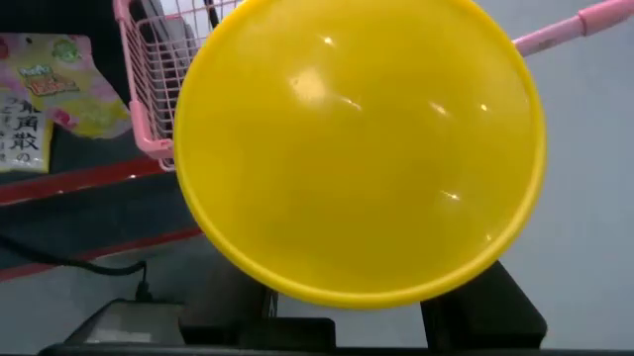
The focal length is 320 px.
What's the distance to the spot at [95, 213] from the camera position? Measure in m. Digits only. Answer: 0.980
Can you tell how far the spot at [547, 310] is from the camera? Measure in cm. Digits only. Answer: 110.9
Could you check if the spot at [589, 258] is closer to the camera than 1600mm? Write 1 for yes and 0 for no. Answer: 1
